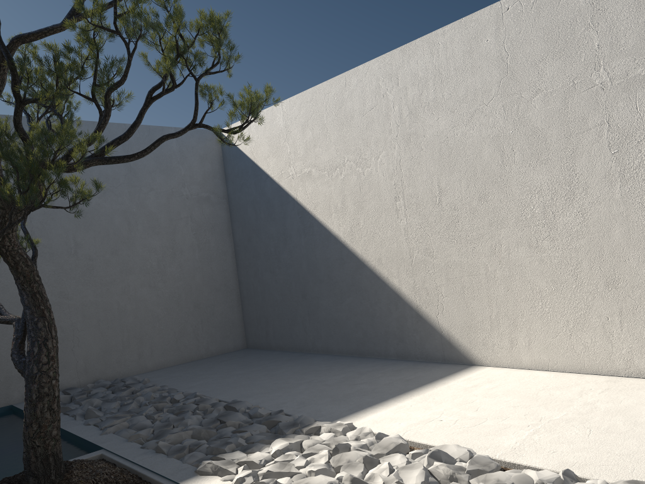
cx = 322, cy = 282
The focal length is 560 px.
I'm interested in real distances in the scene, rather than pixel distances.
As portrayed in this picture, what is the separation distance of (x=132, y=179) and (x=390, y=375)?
143 inches

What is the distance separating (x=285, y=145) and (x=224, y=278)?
1861 mm

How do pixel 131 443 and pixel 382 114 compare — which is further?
pixel 382 114

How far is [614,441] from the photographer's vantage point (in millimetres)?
2684

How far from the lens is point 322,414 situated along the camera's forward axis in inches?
147

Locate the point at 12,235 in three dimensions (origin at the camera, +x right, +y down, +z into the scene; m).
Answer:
(-1.51, -0.23, 2.71)

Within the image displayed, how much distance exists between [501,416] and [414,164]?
7.90ft

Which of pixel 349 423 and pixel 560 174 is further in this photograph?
pixel 560 174

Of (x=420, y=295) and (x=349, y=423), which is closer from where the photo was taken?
(x=349, y=423)

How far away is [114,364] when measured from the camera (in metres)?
5.94

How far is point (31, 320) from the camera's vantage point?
2.77m

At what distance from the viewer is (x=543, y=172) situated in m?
4.00

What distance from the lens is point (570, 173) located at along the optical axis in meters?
3.87

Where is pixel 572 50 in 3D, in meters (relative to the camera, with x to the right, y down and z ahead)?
(1.69, -1.56, 3.76)

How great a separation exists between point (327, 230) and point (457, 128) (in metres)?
1.77

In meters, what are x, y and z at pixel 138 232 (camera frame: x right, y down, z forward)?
(-2.05, -0.55, 6.19)

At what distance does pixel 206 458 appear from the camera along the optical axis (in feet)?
10.2

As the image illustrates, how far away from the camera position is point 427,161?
4.73m

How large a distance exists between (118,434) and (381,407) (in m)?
1.80

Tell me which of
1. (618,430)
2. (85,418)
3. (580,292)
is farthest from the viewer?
(85,418)

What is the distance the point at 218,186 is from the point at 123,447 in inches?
160

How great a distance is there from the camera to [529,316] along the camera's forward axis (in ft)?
13.8

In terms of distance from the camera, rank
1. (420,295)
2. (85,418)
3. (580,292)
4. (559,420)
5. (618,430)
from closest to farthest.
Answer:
1. (618,430)
2. (559,420)
3. (580,292)
4. (85,418)
5. (420,295)
